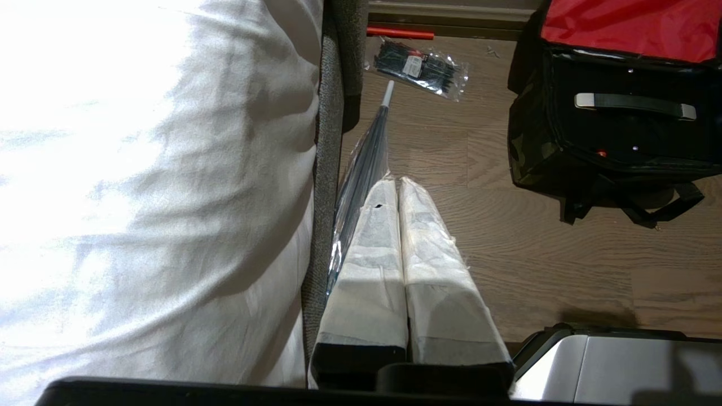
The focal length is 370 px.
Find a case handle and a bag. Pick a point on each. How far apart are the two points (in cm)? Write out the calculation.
Case handle: pixel (588, 100), depth ≈ 61.7 cm
Bag: pixel (615, 76), depth ≈ 63.7 cm
Offset across the image ≈ 8.0 cm
Depth offset = 63.7 - 61.7 = 2.0 cm
Straight-line distance = sqrt(offset across the image^2 + depth offset^2) = sqrt(8.0^2 + 2.0^2) = 8.2 cm
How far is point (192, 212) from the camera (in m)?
0.18
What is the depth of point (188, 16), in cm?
18.8
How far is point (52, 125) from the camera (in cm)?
15.0
